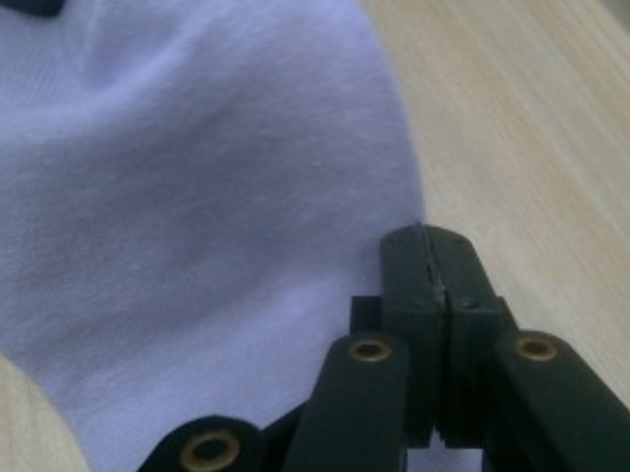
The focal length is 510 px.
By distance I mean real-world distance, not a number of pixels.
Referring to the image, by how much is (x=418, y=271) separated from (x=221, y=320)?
0.143ft

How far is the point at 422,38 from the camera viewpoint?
14.2 centimetres

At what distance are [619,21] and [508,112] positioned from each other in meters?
0.048

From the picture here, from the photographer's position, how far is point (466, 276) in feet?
0.244

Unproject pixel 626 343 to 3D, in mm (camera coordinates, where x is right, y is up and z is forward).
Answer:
(69, -24, 104)

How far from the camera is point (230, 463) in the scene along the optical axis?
0.052 m

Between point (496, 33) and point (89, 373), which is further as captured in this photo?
point (496, 33)

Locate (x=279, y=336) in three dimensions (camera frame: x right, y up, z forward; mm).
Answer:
(-7, -20, 100)

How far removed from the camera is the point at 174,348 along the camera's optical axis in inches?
3.98

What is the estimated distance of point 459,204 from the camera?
0.400ft

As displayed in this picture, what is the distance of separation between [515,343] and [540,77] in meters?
0.100

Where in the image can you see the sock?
(151, 188)

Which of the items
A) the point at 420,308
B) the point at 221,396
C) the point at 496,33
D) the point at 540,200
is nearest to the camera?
the point at 420,308

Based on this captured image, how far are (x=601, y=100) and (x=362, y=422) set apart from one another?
12.0cm

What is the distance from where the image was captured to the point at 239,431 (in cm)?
5.6

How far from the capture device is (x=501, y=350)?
5.9 cm

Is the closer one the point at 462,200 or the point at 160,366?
the point at 160,366

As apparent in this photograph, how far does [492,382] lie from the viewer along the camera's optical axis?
6.0 centimetres
